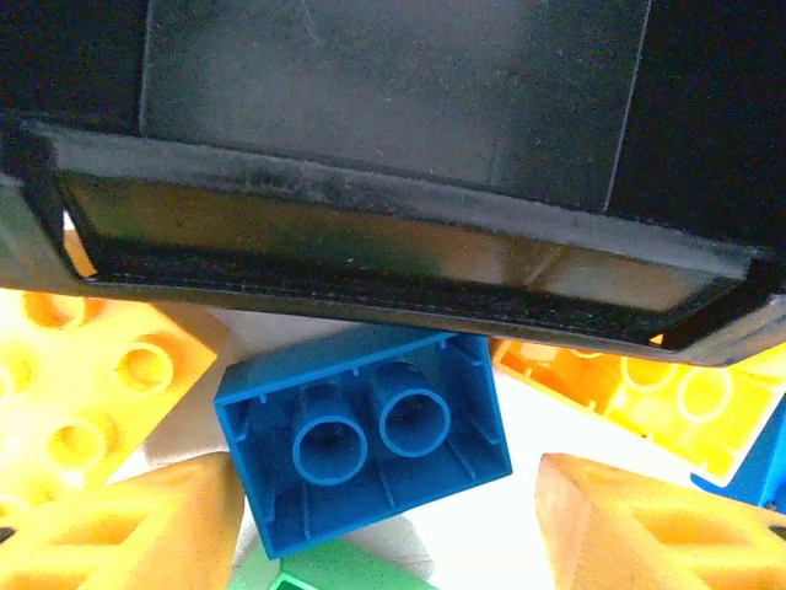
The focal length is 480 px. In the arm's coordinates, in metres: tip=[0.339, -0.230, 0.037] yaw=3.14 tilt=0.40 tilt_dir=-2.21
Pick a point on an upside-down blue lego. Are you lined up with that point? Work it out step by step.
Upside-down blue lego: at (362, 449)
Going straight down, the gripper lands at: (390, 479)
Offset right in the picture ~ -0.006 m
Offset up in the picture ~ 0.009 m
Picture right, in the arm's axes = (cos(yaw), sin(yaw)) = (cos(3.14), sin(3.14)) = (-1.000, 0.002)
Picture up, in the arm's axes = (-sin(yaw), cos(yaw)) = (-0.002, -1.000)
Move = offset right * picture right + offset up * picture up = -0.006 * (-1.000, 0.002) + 0.009 * (-0.002, -1.000) = (0.006, -0.009) m
New position = tip + move = (0.339, -0.230) + (0.006, -0.009) = (0.345, -0.239) m
Distance to move = sqrt(0.006**2 + (-0.009)**2) = 0.011 m
Lined up (within 0.02 m)? 0.011 < 0.02, so yes
